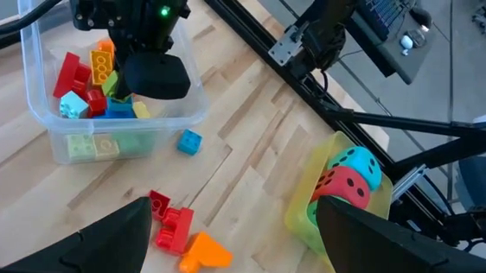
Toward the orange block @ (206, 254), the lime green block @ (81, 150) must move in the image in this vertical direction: down.
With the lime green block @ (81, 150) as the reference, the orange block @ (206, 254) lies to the right in the picture.
